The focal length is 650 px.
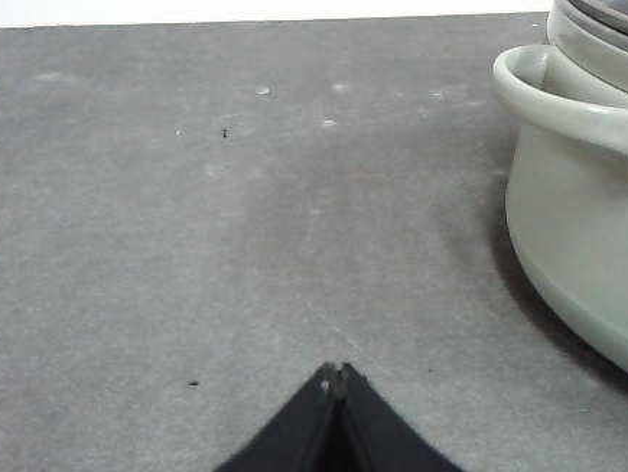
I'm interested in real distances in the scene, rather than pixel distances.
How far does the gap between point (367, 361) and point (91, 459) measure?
115 mm

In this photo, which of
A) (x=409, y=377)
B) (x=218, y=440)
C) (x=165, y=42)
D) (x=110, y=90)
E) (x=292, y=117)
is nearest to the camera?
(x=218, y=440)

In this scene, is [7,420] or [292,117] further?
[292,117]

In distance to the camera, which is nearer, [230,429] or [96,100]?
[230,429]

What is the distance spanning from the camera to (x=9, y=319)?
31.1cm

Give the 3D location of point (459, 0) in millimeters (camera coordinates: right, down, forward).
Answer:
(162, -260, 730)

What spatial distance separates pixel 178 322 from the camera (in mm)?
306

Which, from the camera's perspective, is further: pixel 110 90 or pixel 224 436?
pixel 110 90

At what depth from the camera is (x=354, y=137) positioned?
0.471 metres

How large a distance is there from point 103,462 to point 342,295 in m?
0.132

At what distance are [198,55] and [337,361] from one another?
1.409 feet

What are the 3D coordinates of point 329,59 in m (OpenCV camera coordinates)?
(0.015, -0.163, 0.613)

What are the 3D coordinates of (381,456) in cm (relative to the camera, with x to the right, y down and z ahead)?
(0.9, 3.1, 9.0)

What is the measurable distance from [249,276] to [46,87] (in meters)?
0.332

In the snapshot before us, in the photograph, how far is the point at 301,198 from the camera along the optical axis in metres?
0.400

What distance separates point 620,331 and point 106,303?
0.229 metres

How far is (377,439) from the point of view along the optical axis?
9.5 cm

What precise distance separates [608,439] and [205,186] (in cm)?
27.1

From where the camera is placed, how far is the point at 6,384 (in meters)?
0.276

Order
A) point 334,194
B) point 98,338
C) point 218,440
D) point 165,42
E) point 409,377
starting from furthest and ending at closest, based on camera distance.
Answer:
point 165,42, point 334,194, point 98,338, point 409,377, point 218,440

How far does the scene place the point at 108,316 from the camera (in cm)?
31.1

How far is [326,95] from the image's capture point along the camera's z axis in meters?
0.539

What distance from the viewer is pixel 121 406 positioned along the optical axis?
0.265 metres
